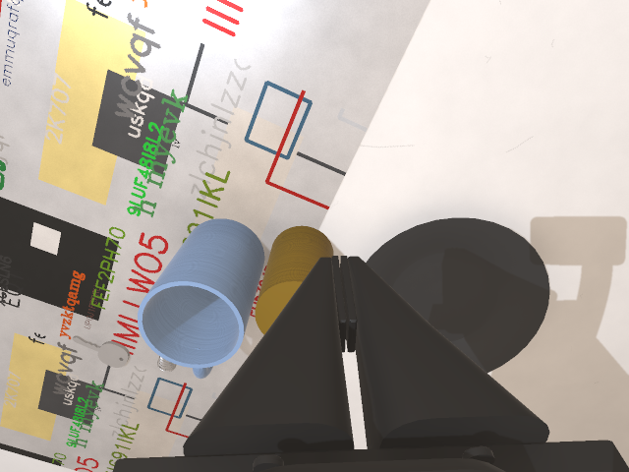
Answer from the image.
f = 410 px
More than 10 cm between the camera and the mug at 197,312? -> yes
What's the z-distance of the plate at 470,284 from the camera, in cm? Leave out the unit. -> 34.6
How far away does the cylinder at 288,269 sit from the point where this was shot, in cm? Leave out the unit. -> 26.8
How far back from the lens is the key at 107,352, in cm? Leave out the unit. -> 38.8
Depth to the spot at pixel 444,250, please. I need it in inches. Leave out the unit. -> 13.1
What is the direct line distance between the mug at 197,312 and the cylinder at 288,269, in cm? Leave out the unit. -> 9.5
